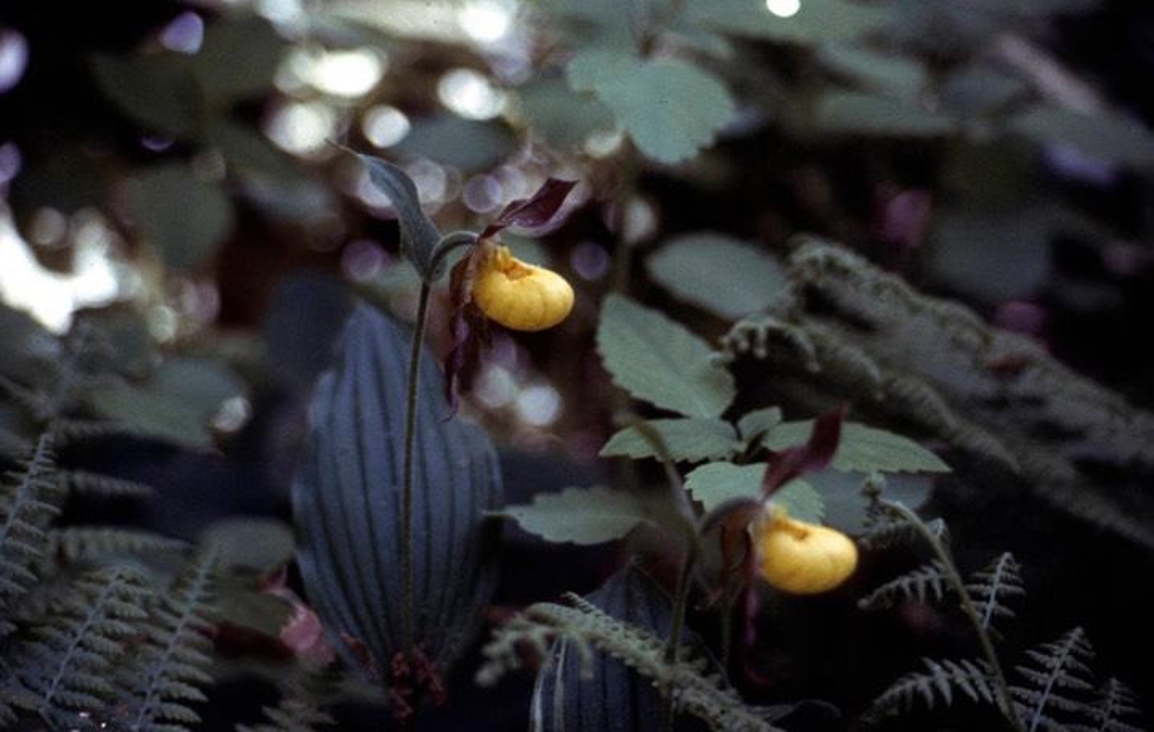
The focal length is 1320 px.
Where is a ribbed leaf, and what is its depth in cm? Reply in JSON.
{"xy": [376, 511], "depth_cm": 48.2}
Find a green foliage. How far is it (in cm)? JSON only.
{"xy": [862, 448], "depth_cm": 42.4}
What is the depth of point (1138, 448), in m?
0.541
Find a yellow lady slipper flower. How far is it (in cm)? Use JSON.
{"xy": [803, 554], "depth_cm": 36.8}
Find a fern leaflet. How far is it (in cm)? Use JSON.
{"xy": [82, 646], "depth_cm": 41.5}
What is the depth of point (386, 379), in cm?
51.5
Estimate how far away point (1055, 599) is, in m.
0.501
